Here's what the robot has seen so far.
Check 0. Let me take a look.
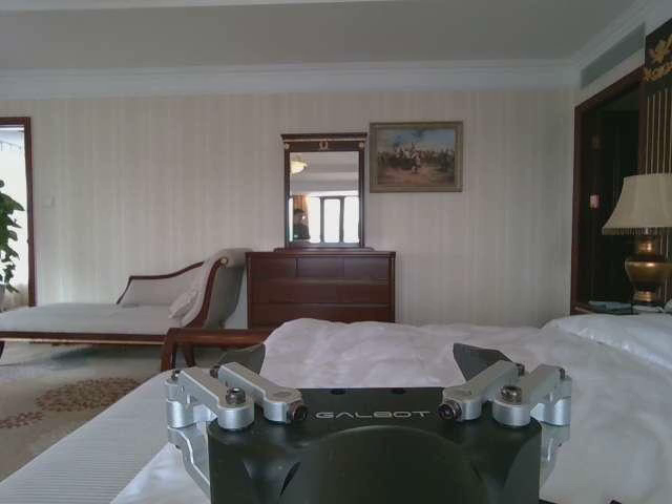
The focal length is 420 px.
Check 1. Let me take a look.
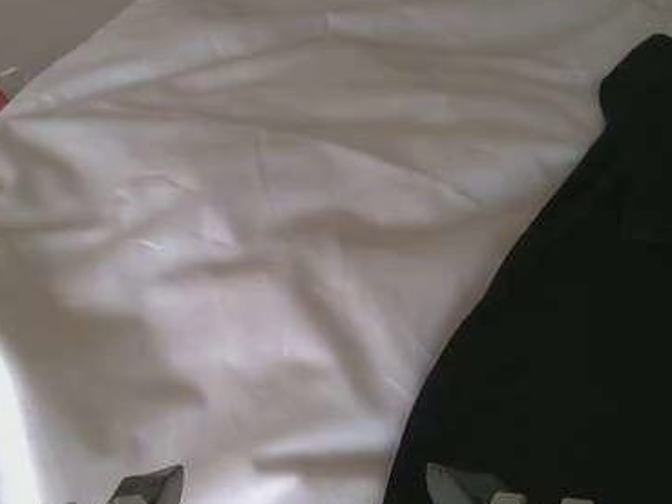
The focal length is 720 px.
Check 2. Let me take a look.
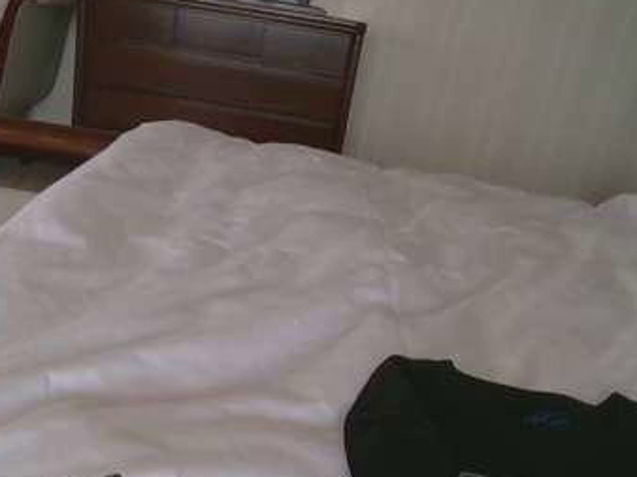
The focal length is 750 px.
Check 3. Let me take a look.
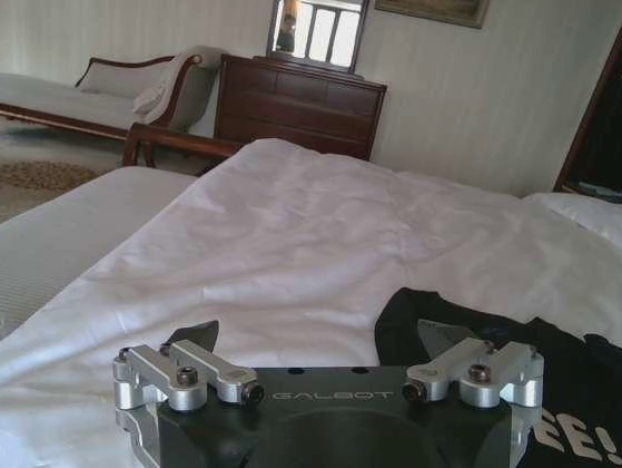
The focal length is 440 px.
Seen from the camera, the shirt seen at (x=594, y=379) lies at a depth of 0.59 m.
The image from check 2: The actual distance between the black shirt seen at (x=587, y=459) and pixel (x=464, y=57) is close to 3.16 m.
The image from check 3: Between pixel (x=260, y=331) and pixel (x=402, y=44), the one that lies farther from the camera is pixel (x=402, y=44).
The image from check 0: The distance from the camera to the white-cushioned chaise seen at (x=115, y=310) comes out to 3.36 m.
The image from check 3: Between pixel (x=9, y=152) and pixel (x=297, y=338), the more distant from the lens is pixel (x=9, y=152).
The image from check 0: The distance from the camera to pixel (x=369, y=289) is 3.17 m.
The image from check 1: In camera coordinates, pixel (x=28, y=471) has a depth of 0.27 m.
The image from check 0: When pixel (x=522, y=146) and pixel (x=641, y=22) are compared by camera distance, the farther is pixel (x=522, y=146).
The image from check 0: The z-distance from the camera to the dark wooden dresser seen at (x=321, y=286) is 3.18 m.
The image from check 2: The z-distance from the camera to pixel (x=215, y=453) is 0.49 m.
